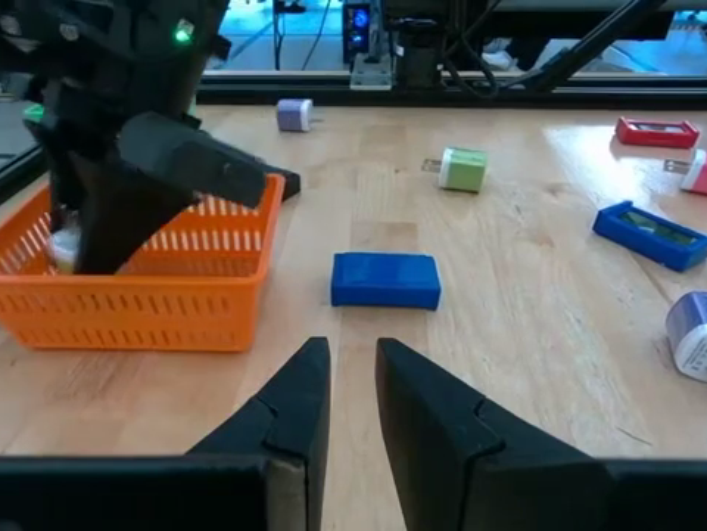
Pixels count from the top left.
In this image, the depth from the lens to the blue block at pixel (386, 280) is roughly 27.5 centimetres.
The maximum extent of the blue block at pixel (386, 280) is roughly 6.1 centimetres.
